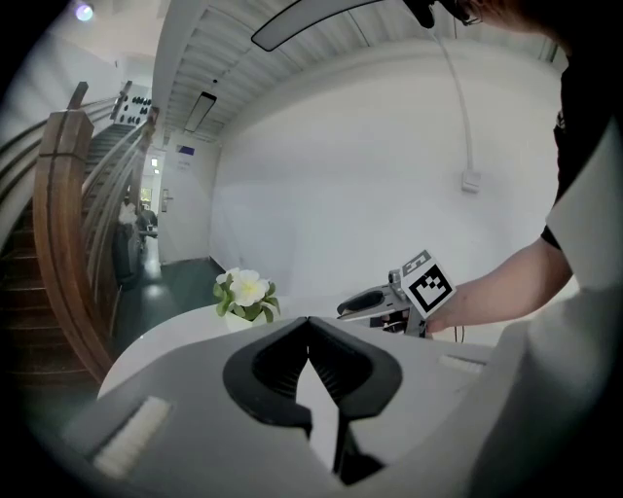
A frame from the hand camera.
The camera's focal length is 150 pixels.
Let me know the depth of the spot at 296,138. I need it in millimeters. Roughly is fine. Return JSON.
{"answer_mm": 1030}

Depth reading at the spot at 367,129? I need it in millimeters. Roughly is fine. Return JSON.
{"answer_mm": 703}

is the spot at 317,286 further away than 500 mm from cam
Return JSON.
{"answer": true}

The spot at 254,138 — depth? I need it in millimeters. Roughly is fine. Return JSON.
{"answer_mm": 1394}

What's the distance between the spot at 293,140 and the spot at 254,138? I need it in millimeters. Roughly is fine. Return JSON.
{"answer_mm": 709}

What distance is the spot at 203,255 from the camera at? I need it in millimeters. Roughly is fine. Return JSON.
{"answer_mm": 2302}

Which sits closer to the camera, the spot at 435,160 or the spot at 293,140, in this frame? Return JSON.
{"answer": "spot at 435,160"}

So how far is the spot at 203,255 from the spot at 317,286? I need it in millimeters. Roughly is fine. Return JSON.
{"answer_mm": 2364}

